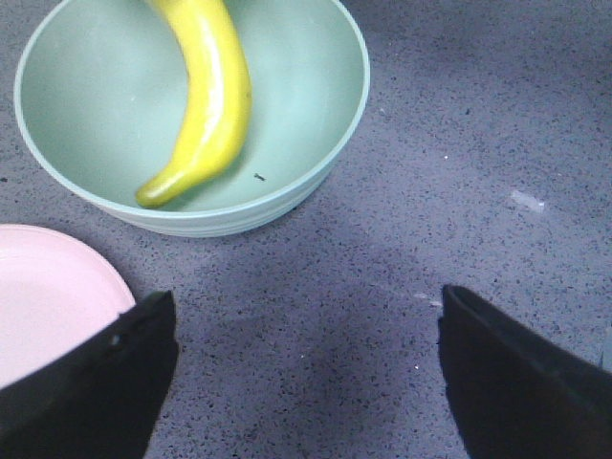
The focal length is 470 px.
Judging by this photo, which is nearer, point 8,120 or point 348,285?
point 348,285

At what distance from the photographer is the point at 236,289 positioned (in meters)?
0.307

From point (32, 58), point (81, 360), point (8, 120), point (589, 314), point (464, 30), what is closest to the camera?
point (81, 360)

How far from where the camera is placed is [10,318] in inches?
11.36

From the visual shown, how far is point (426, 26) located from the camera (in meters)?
0.427

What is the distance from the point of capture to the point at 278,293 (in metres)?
0.307

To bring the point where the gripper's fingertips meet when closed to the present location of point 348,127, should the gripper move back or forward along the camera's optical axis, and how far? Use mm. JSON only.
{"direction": "forward", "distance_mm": 134}

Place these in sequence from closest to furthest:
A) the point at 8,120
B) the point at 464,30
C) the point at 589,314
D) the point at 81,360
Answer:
1. the point at 81,360
2. the point at 589,314
3. the point at 8,120
4. the point at 464,30

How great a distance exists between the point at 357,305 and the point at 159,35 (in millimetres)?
234

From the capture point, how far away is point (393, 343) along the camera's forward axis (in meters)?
0.294

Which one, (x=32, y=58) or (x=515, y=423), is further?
(x=32, y=58)

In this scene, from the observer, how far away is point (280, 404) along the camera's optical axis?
277 millimetres

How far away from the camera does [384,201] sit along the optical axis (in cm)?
34.2

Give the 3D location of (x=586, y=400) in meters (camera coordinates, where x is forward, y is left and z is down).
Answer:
(0.067, -0.039, 0.027)

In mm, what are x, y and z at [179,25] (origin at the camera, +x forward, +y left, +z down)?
(288, 77, -112)

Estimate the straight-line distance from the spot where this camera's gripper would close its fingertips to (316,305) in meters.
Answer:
0.190

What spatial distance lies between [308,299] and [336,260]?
0.033 metres

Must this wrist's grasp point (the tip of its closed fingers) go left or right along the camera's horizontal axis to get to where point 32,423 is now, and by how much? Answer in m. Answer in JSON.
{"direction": "left", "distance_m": 0.033}

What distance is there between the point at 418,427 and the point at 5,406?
0.834 ft

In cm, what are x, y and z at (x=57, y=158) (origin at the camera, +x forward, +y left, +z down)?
(24.5, 12.8, -2.7)

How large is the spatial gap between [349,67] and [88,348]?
24.5 cm

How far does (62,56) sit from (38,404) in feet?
0.908

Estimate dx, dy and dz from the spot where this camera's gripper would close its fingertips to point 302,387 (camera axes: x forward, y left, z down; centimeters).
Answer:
(16.4, 0.2, 7.2)

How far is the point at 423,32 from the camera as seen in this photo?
0.424 m

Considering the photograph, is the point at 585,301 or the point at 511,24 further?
the point at 511,24

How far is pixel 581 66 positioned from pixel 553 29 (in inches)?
1.85

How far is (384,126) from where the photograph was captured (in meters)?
0.374
